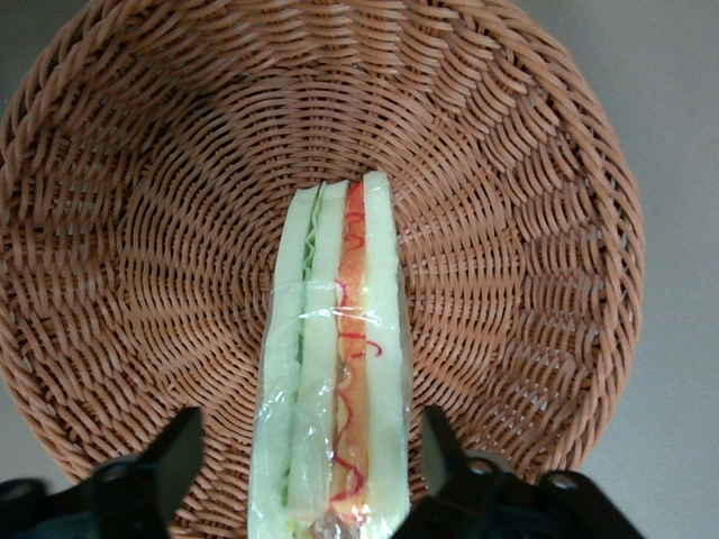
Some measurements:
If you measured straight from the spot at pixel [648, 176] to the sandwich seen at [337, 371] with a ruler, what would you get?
199 millimetres

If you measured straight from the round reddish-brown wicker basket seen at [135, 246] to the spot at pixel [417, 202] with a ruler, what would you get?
150 millimetres

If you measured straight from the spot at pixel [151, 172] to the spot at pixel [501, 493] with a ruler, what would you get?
213 millimetres

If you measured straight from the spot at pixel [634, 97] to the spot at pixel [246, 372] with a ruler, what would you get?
251 millimetres

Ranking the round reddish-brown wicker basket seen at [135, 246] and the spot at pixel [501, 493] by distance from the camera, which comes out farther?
the round reddish-brown wicker basket seen at [135, 246]

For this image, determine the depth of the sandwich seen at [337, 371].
145 millimetres

